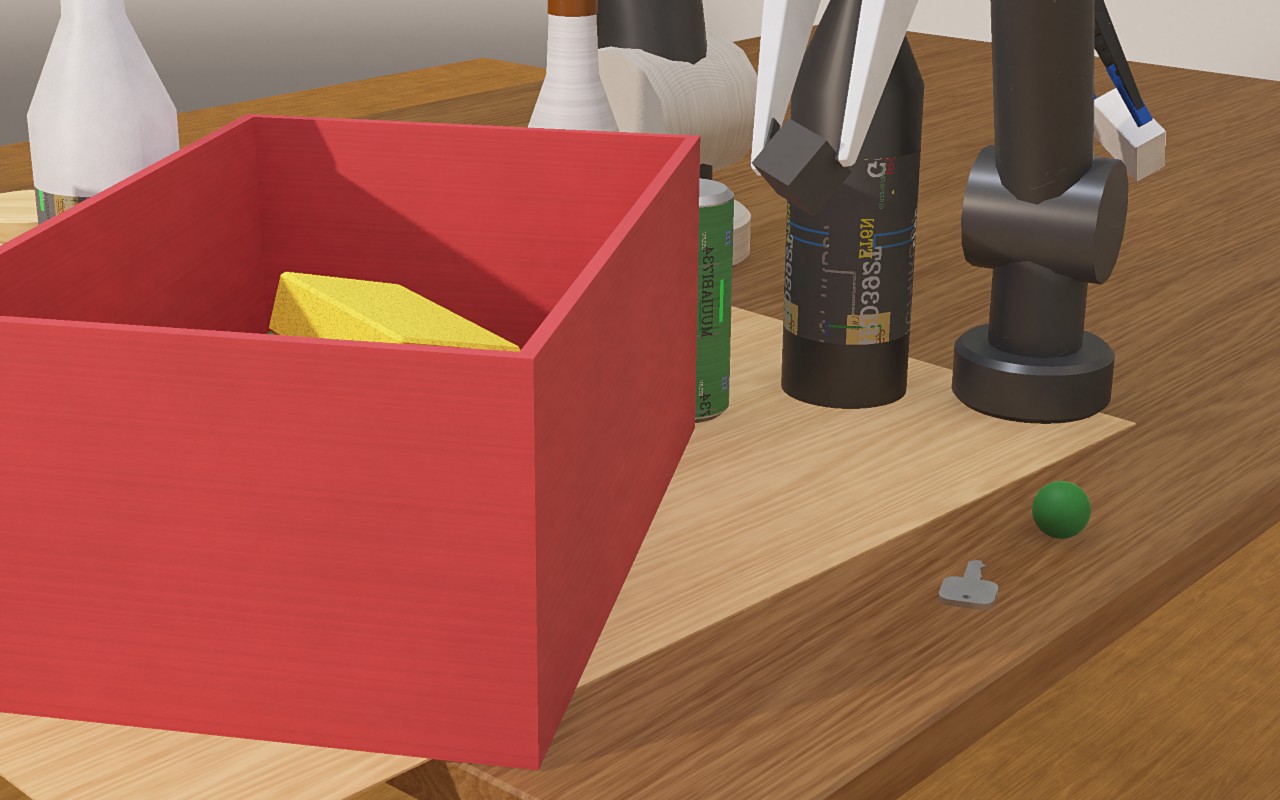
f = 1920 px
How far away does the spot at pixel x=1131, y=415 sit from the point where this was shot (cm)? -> 112.8
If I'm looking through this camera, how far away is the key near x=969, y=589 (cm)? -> 89.9
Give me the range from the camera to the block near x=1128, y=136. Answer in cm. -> 115.2
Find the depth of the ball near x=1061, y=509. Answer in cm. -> 94.6
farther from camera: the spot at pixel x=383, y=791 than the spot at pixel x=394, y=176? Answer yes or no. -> yes
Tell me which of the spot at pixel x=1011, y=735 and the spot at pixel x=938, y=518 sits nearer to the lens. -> spot at pixel x=938, y=518
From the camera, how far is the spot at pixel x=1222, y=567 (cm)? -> 304.7
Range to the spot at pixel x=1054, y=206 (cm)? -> 107.3
